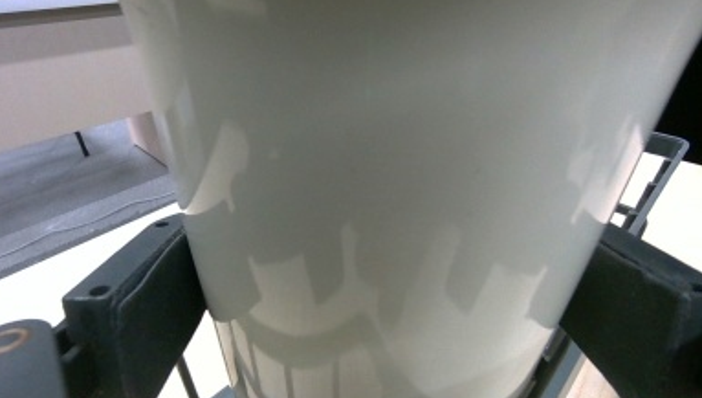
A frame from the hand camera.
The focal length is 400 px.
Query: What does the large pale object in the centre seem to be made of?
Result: Glossy ceramic or plastic
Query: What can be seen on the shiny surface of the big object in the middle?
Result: Reflections of nearby things
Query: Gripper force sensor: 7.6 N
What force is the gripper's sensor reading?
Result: The gripper's force sensor reads 7.6 N.
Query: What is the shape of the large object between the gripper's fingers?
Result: Rounded, narrowing towards the bottom
Query: Can you tell how much farther the camera is from pixel <76, 274> than from pixel <679, 389>? I need it in centimetres.
Result: 19.6 cm
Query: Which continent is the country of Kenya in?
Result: Kenya is in Africa.
